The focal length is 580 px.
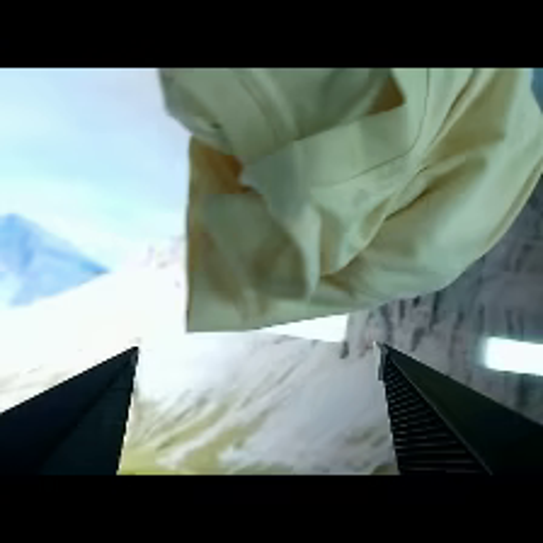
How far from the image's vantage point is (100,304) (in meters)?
0.286

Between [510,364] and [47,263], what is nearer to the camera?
[47,263]

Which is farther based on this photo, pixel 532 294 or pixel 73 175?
pixel 532 294

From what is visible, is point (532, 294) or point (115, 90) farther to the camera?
point (532, 294)

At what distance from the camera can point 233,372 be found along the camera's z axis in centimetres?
31.0

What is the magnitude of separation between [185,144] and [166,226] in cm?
4.6

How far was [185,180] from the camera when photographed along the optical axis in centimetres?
30.9

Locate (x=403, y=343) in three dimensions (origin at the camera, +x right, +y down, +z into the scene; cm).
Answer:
(9.2, 3.8, 35.8)

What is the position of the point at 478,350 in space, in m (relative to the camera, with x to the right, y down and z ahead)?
(0.149, 0.046, 0.384)

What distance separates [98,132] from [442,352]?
24.5cm

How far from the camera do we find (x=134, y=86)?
303 millimetres

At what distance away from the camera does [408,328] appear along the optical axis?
362 mm

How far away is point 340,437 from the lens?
33.2cm

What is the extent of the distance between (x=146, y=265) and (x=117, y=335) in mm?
38

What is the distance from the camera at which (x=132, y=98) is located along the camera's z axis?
302mm

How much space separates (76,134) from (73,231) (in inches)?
1.92

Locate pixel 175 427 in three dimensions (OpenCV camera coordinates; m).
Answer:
(-0.039, 0.074, 0.294)

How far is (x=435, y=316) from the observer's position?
372 millimetres

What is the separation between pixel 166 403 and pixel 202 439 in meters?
0.027

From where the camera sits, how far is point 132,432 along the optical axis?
0.934 feet

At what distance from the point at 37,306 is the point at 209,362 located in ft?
0.295
